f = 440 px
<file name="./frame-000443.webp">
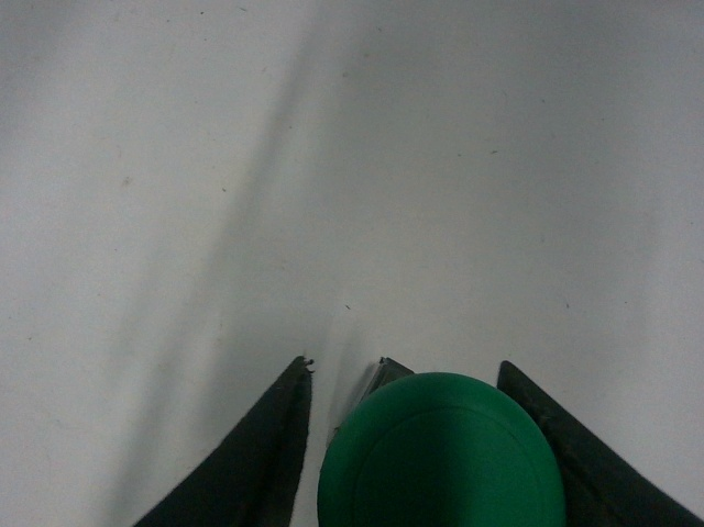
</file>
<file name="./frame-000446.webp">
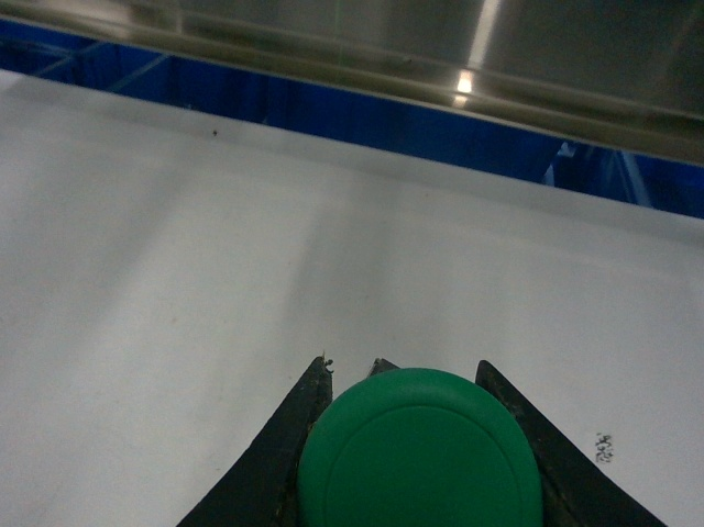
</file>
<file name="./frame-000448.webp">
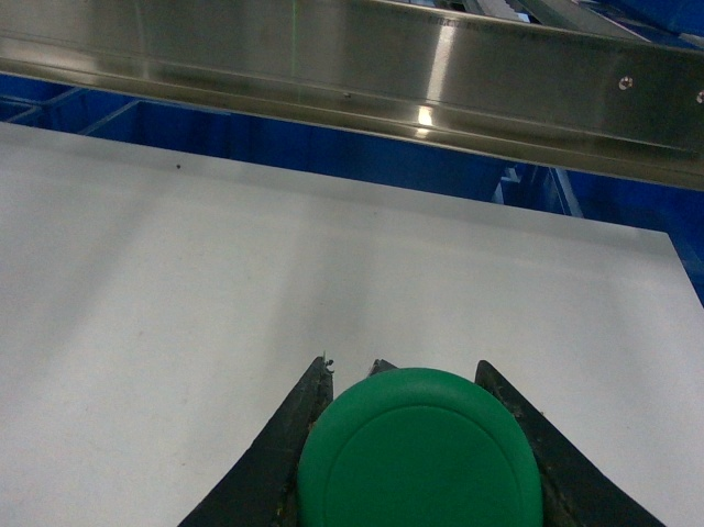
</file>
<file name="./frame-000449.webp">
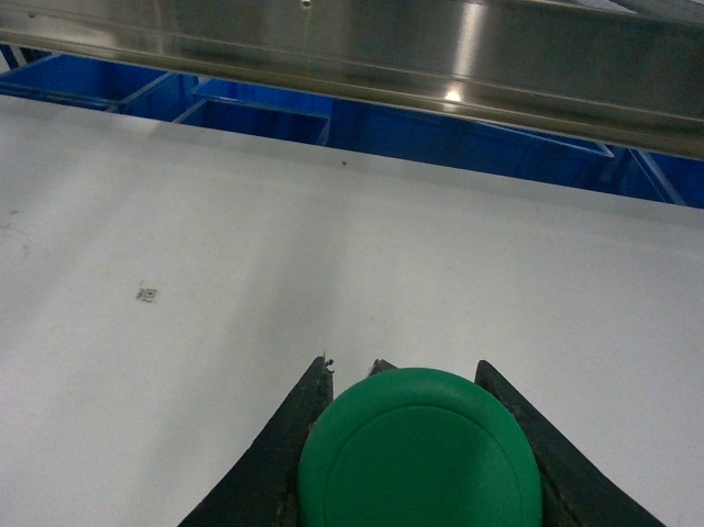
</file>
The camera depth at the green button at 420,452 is 6.6 cm.
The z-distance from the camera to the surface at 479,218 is 42.9 cm.
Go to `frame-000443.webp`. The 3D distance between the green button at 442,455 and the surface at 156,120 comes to 15.1 cm.
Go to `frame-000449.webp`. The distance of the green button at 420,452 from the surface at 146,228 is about 37.1 cm.
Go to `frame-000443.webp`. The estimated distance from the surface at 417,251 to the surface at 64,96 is 13.9 cm.
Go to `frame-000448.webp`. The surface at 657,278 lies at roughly 40.7 cm from the camera.
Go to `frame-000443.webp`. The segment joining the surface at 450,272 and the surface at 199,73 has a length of 11.8 cm.
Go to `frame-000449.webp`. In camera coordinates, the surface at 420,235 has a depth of 40.5 cm.
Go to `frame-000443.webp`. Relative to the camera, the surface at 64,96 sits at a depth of 15.9 cm.
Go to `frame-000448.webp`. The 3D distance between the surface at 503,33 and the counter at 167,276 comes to 31.0 cm.
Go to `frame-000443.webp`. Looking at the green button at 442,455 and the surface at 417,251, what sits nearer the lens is the green button at 442,455.
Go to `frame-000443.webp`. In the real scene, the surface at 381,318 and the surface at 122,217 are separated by 9.4 cm, point to point.
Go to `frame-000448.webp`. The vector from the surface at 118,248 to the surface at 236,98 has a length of 16.0 cm.
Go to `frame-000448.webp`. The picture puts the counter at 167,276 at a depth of 34.9 cm.
